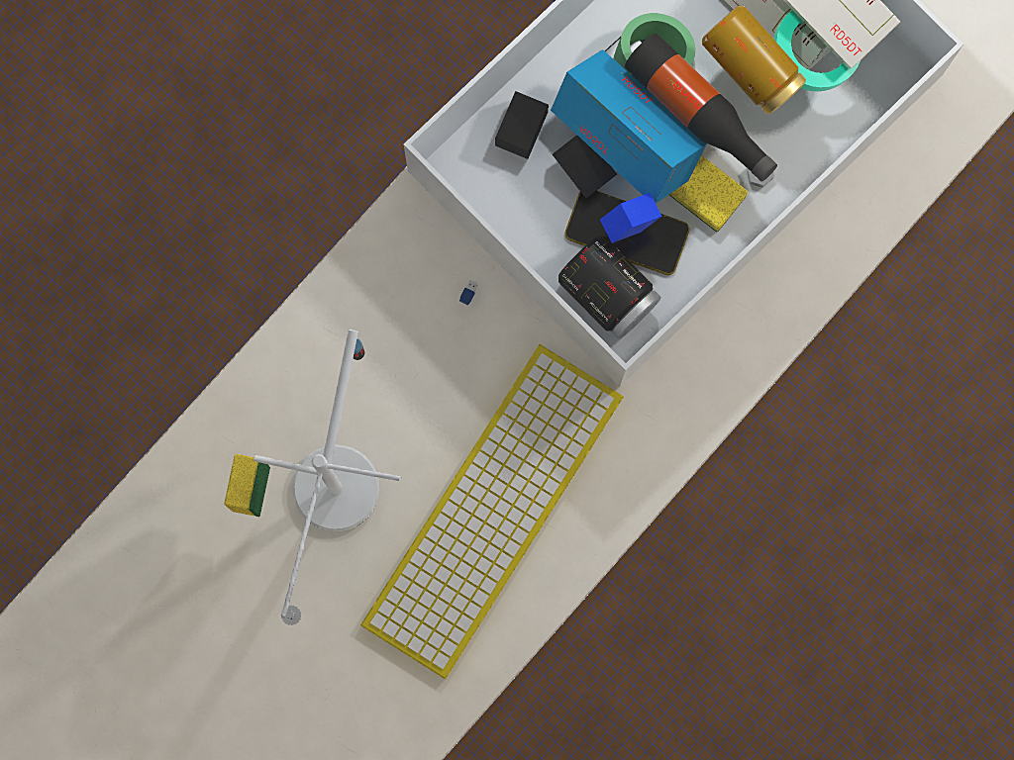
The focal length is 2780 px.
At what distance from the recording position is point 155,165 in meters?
4.319

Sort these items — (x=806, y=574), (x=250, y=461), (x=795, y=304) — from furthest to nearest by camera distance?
(x=806, y=574) → (x=795, y=304) → (x=250, y=461)

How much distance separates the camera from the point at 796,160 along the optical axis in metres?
3.671

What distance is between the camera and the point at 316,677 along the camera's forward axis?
3.586 metres

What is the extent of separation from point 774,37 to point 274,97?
1029 millimetres

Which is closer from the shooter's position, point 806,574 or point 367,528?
point 367,528

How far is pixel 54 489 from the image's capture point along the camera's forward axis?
167.52 inches

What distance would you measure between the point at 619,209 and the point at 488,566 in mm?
490

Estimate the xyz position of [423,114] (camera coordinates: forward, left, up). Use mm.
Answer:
(4331, 130, 414)

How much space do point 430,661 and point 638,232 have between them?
24.22 inches

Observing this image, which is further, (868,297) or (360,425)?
(868,297)

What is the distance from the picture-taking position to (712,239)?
3657 millimetres

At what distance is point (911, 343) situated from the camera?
14.071 ft

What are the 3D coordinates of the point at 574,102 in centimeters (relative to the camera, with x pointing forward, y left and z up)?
(357.6, -8.7, 35.7)

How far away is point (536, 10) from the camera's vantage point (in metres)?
4.353

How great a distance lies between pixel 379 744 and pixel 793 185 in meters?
0.911

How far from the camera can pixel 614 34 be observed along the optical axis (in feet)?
12.112
